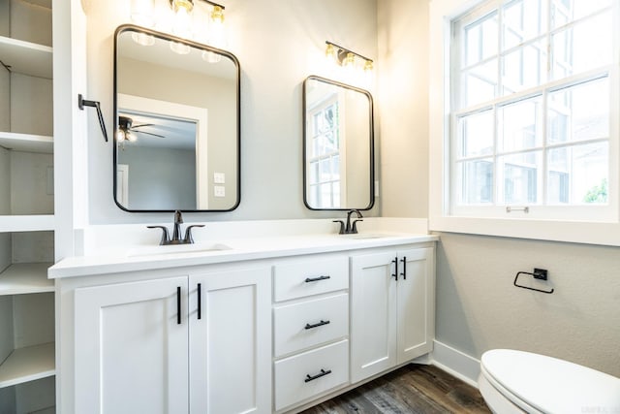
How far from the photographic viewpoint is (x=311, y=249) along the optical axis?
1321 mm

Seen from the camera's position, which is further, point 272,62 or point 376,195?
point 376,195

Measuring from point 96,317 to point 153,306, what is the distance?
16 cm

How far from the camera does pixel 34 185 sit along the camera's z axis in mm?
1249

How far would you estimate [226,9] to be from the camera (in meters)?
1.67

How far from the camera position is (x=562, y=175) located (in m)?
1.38

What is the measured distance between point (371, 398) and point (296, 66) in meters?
2.08

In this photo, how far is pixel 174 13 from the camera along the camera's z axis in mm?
1511

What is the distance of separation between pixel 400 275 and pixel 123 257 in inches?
54.8

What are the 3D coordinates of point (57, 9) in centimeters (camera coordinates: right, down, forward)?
(-93, -73, 104)

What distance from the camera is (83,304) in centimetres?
91

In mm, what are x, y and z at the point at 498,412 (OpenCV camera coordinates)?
(597, 651, 892)

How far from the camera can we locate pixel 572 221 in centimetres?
126

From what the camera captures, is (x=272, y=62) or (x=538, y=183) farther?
(x=272, y=62)

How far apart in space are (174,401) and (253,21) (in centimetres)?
202

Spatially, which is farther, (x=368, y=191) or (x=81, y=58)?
(x=368, y=191)

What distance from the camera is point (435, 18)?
1.84 metres

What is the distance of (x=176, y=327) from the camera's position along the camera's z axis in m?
1.04

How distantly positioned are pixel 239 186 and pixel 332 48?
4.02 ft

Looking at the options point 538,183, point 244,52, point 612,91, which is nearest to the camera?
point 612,91

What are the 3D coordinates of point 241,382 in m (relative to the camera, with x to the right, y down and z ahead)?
(-0.28, 0.73, 1.17)

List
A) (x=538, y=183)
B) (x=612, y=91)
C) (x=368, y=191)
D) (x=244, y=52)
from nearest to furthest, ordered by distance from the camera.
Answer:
(x=612, y=91) < (x=538, y=183) < (x=244, y=52) < (x=368, y=191)

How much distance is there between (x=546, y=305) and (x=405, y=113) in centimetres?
144
